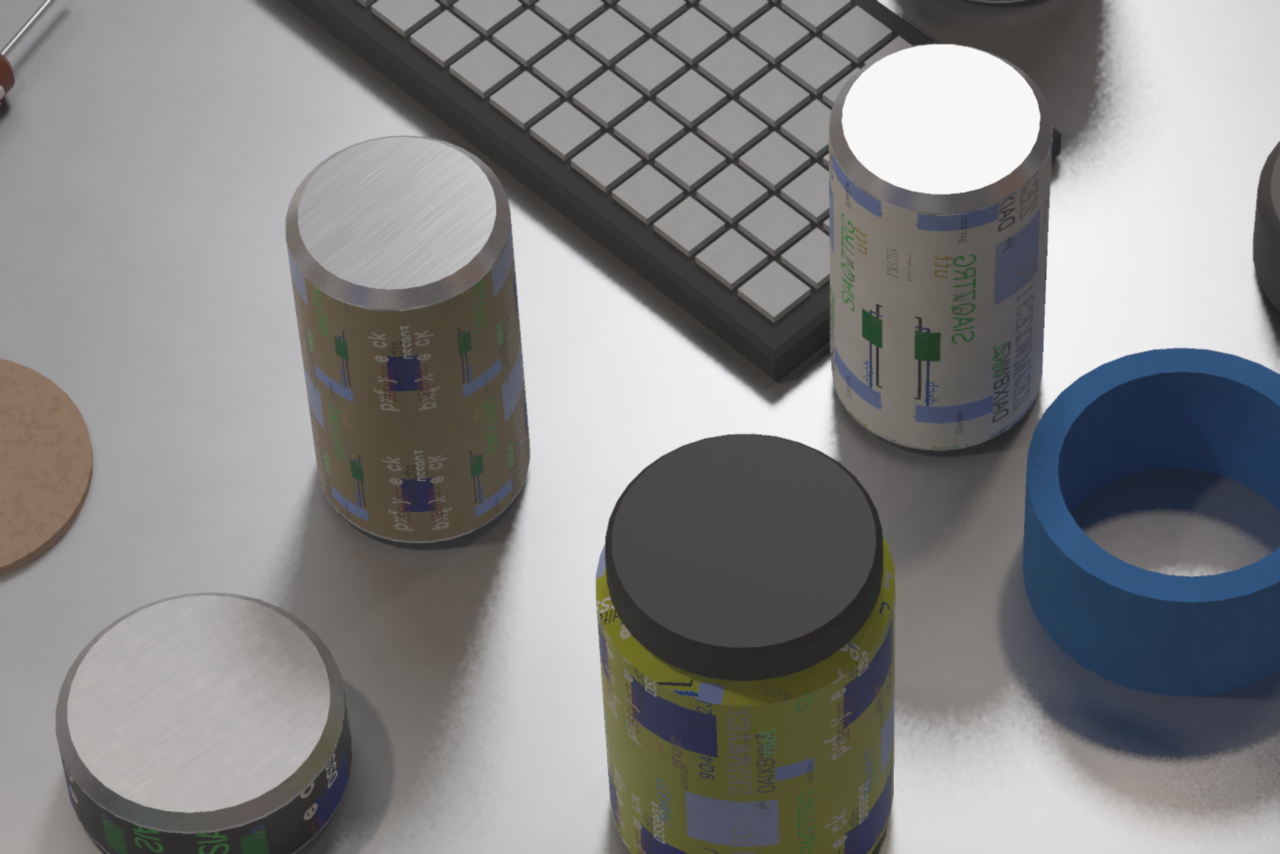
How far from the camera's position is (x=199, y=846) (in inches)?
60.12

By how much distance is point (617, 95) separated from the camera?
1706 mm

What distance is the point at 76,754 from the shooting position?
1.53 meters

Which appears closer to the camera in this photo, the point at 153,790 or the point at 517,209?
the point at 153,790

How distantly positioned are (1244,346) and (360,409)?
0.941 feet

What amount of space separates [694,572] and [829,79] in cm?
30.2

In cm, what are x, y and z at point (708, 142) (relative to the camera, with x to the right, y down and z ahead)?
(2.2, -9.1, 169.6)

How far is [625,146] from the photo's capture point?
5.565 ft

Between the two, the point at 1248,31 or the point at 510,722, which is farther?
the point at 1248,31

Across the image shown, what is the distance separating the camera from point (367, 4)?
173.7cm

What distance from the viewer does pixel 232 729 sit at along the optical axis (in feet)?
5.04

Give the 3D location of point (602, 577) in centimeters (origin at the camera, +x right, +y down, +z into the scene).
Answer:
(-1.0, 4.2, 147.2)

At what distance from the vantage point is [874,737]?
149.4cm

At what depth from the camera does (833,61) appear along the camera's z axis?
1711 millimetres

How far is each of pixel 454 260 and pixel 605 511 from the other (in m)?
0.13

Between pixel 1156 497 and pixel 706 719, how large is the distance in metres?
0.23

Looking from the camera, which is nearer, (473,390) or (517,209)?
(473,390)
